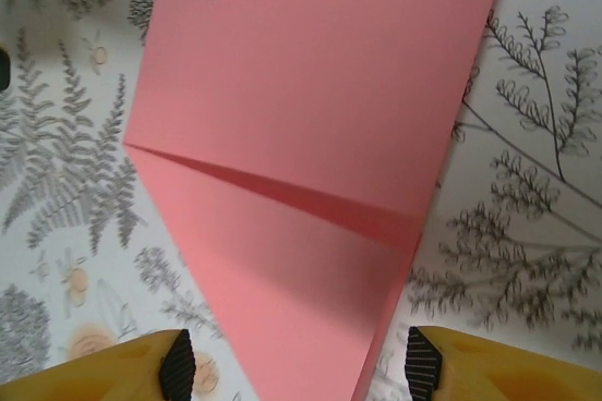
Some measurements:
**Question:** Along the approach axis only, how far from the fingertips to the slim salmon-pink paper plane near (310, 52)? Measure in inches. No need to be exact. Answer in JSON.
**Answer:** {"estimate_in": 3}

